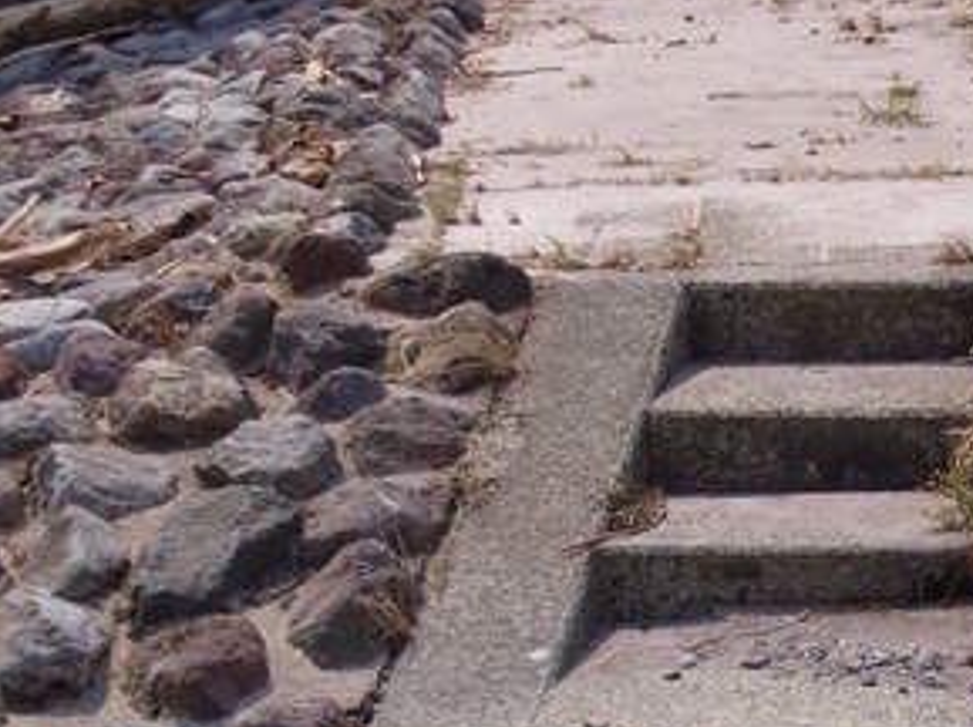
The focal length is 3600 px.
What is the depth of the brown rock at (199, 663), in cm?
597.3
